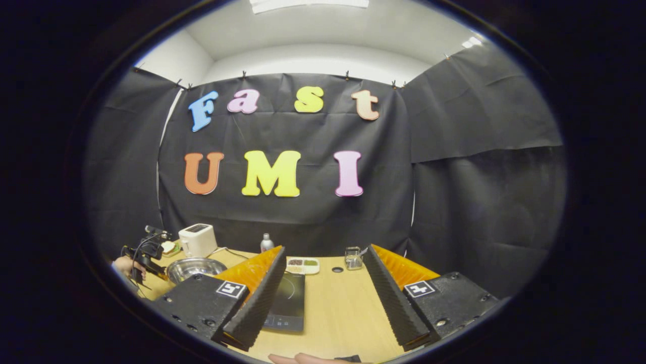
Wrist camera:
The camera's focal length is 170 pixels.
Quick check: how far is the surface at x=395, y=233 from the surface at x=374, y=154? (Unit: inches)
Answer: 23.3 inches
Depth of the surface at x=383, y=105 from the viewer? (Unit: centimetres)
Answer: 100.8 centimetres
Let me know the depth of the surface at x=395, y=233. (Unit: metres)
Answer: 0.941 metres
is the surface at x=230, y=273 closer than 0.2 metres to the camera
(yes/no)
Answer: yes
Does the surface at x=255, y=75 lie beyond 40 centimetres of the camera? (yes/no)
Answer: yes
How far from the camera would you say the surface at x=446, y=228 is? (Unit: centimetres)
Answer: 63.4 centimetres
